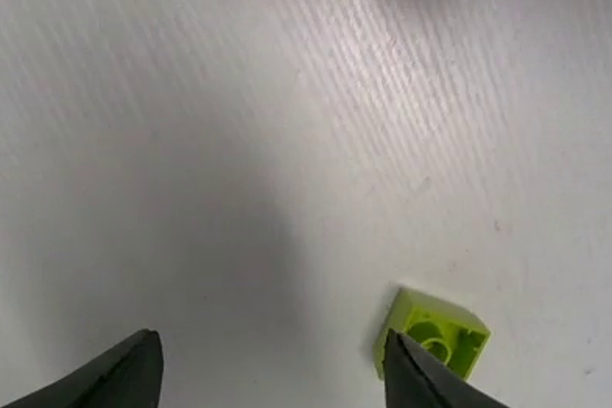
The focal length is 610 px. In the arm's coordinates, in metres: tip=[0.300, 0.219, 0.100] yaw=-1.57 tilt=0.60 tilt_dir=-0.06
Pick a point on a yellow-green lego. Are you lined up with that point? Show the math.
Yellow-green lego: pixel (436, 335)
Where the gripper would land if it went straight down: (271, 255)
Error right in the image ≈ 0.061 m
Error up in the image ≈ -0.026 m
Image right, in the arm's axes = (cos(yaw), sin(yaw)) = (cos(-1.57), sin(-1.57)) = (0.001, -1.000)
Image up, in the arm's axes = (-sin(yaw), cos(yaw)) = (1.000, 0.001)
Move = error right × image right + error up × image up = 0.061 × (0.001, -1.000) + (-0.026) × (1.000, 0.001) = (-0.026, -0.061) m
Goal = tip + move = (0.300, 0.219) + (-0.026, -0.061) = (0.274, 0.158) m
Length of the move = √((-0.026)² + (-0.061)²) = 0.066 m
Lined up (within 0.02 m)? 0.066 ≥ 0.02, so no
